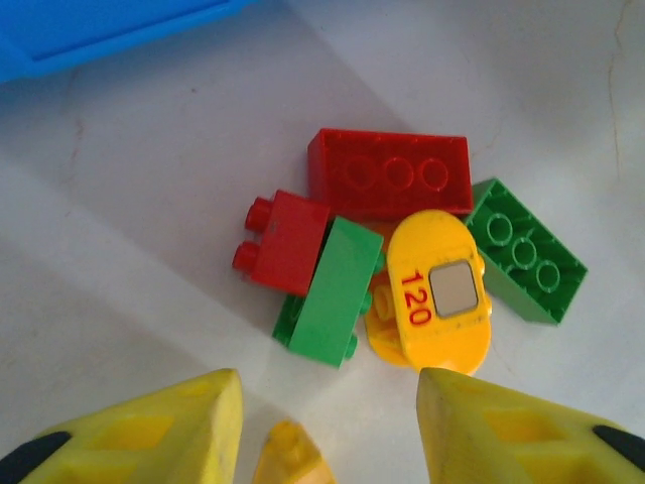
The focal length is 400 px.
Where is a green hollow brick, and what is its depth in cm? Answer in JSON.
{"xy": [534, 274], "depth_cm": 17.0}
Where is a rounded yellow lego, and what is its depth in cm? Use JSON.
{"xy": [437, 301], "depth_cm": 14.3}
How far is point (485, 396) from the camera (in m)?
0.07
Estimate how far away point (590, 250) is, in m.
0.21
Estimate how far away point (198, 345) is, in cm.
14.7
